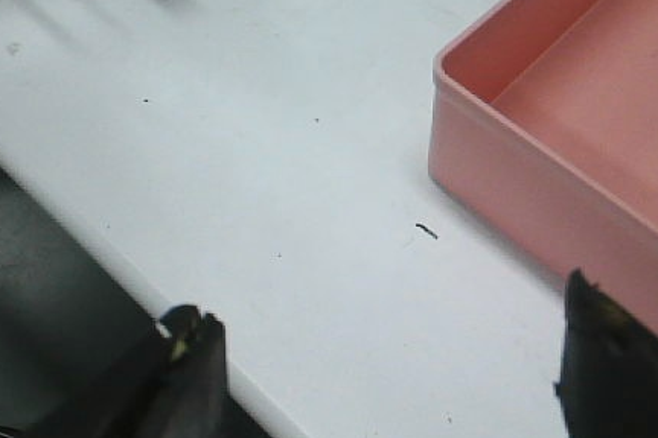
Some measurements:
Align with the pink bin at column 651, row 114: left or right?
right
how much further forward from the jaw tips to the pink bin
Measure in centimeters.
37.8 centimeters
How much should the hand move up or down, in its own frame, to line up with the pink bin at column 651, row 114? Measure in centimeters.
down 8.2 centimeters
